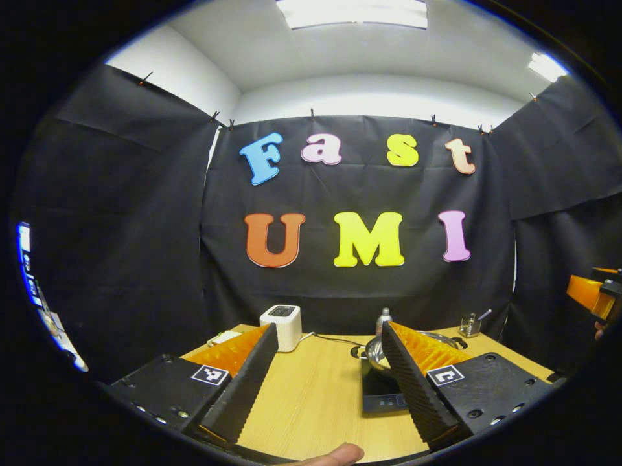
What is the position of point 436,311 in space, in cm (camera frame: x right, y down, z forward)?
(63.5, 46.5, 85.3)

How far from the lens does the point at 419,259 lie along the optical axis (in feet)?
3.046

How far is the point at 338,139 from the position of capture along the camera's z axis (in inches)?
43.29

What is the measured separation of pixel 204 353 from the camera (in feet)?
0.296

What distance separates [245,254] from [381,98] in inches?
75.83

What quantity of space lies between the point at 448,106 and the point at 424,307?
6.847ft

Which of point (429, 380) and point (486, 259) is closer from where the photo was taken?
point (429, 380)

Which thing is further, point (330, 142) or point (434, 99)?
point (434, 99)

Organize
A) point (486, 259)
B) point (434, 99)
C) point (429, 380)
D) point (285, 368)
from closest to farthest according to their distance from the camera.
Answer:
point (429, 380) < point (285, 368) < point (486, 259) < point (434, 99)

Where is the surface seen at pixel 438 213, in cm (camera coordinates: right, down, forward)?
(68.0, -12.5, 95.2)

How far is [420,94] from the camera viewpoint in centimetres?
143.6

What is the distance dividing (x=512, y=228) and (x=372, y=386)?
1.231 meters

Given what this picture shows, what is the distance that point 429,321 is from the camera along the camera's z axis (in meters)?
0.849

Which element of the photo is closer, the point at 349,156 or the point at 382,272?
the point at 382,272

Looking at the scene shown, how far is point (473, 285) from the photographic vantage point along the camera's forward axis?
32.52 inches

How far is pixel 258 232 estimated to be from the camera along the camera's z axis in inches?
41.40

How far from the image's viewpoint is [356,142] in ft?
3.559

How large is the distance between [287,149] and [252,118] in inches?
42.72

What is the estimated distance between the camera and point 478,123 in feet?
3.233

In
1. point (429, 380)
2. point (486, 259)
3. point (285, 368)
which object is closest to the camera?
point (429, 380)

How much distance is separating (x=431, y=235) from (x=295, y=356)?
903 mm

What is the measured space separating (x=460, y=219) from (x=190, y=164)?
1507 millimetres

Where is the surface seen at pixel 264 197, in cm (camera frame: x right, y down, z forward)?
(-25.5, -21.4, 108.1)
